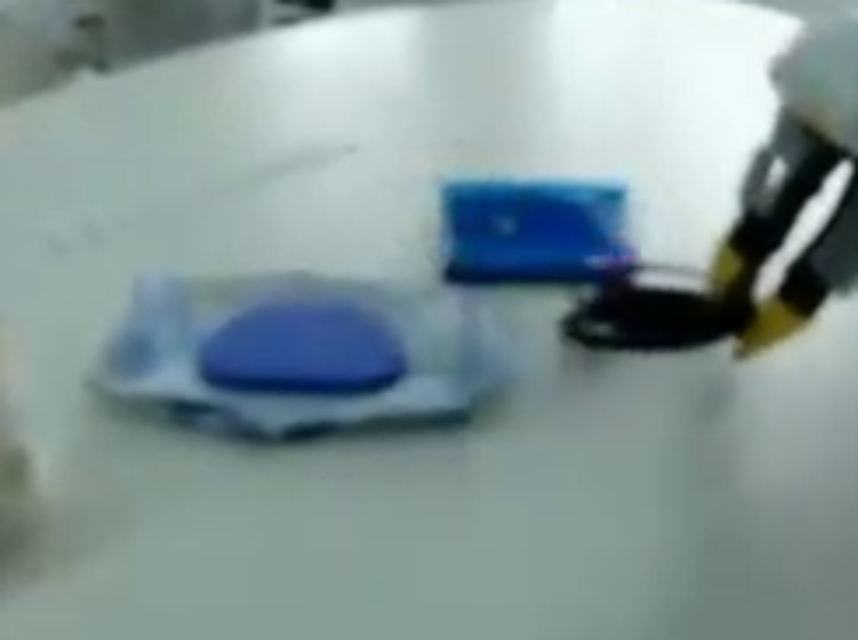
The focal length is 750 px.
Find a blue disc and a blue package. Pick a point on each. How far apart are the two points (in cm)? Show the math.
Blue disc: pixel (292, 347), depth: about 38.8 cm
Blue package: pixel (509, 229), depth: about 46.5 cm
Difference across the image: about 16.2 cm
Depth difference = 46.5 - 38.8 = 7.7 cm
Total distance = sqrt(difference across the image^2 + depth difference^2) = sqrt(16.2^2 + 7.7^2) = 17.9 cm
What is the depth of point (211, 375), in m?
0.376
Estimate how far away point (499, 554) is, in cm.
29.1
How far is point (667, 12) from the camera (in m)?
1.352
